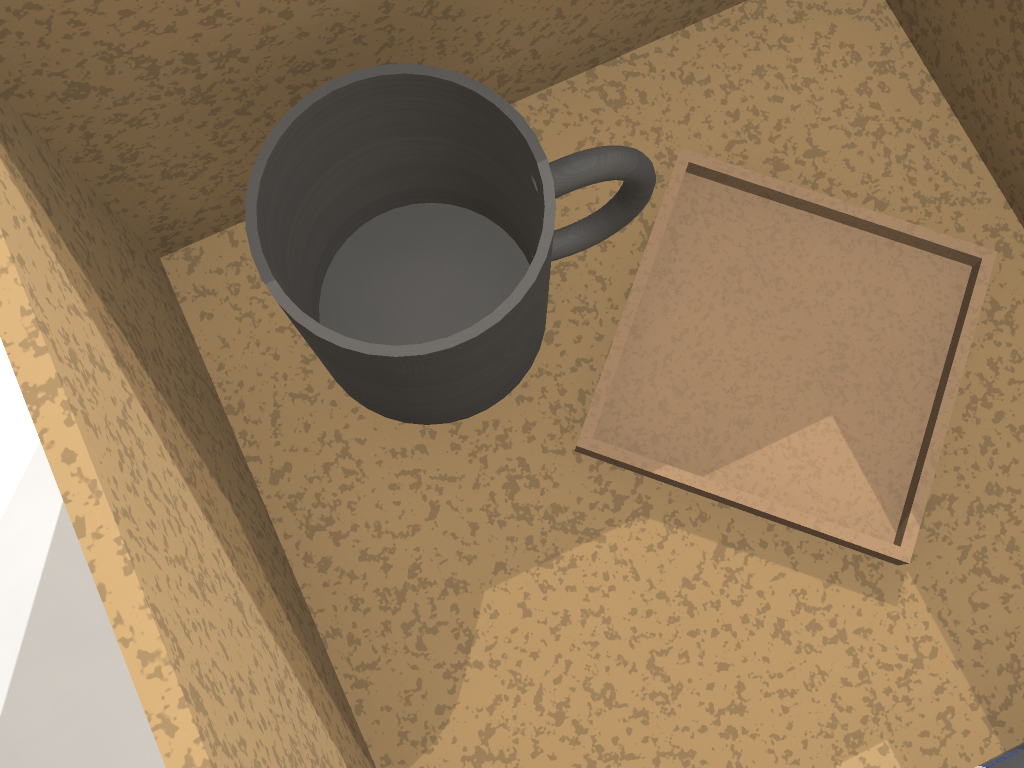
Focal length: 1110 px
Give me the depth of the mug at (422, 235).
Roughly 0.395 meters.
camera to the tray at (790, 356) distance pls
Roughly 0.386 meters.
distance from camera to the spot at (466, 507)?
Roughly 0.378 meters.
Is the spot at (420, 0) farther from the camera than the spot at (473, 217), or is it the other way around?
The spot at (473, 217).
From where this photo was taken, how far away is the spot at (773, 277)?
Roughly 0.392 meters.
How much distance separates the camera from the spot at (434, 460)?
Roughly 0.382 meters.
